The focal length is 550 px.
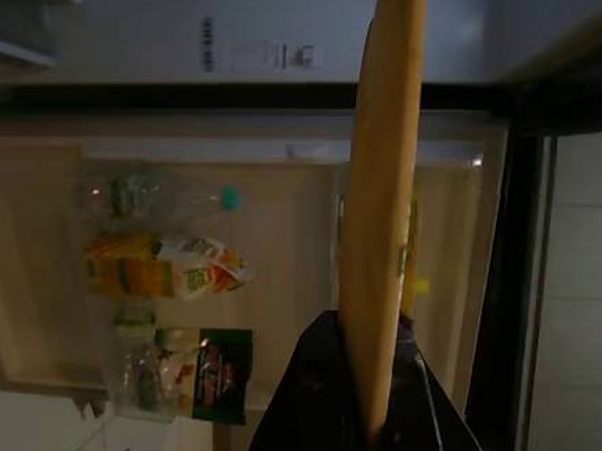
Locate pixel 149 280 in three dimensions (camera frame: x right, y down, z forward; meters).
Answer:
(-0.202, 0.075, 0.739)

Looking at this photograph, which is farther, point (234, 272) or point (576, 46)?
point (234, 272)

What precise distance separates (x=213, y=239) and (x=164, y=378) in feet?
0.863

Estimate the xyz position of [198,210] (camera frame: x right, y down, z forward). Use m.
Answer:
(-0.137, -0.019, 0.748)

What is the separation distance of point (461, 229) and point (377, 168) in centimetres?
73.1

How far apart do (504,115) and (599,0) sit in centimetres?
31.0

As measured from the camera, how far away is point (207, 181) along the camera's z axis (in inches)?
28.98

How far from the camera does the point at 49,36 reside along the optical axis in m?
0.751

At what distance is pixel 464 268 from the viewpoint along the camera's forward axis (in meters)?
0.790

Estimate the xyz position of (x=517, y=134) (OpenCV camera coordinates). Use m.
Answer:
(0.280, -0.117, 0.716)

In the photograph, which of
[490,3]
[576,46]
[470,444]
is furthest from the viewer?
[490,3]

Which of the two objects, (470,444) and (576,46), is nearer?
(470,444)

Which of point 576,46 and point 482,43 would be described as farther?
point 482,43

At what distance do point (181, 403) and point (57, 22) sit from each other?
22.89 inches

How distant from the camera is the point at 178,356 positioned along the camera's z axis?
88.1 centimetres

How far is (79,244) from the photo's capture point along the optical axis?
2.471ft

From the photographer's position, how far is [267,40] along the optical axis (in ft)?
2.373

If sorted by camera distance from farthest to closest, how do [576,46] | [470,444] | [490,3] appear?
[490,3] > [576,46] > [470,444]

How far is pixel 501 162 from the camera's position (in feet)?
2.381

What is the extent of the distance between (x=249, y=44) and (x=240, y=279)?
31.1 cm

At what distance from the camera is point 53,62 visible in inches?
29.55

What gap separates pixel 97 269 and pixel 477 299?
0.538m

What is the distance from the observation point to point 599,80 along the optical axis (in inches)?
18.95
